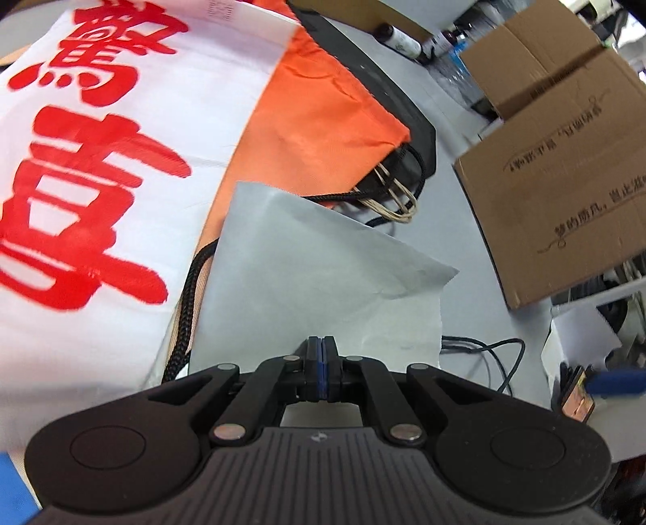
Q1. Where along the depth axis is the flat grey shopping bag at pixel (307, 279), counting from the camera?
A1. 168 mm

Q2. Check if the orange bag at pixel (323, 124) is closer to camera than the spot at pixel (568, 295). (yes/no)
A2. yes

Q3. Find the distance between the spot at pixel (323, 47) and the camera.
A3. 284 mm

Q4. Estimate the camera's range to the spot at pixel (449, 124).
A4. 501 mm

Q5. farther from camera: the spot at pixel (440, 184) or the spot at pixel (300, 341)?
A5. the spot at pixel (440, 184)

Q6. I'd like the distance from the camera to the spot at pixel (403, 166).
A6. 256 mm

